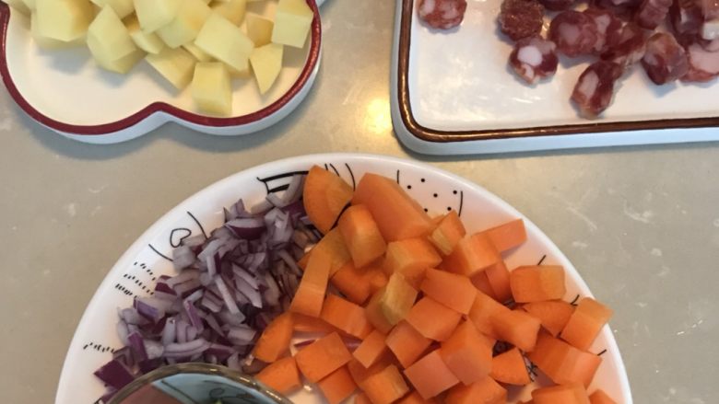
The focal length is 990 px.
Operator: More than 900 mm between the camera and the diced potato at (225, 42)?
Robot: nope
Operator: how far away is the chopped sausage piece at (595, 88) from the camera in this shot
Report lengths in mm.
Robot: 370
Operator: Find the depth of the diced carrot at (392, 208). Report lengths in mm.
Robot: 333
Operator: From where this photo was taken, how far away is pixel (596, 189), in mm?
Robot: 380
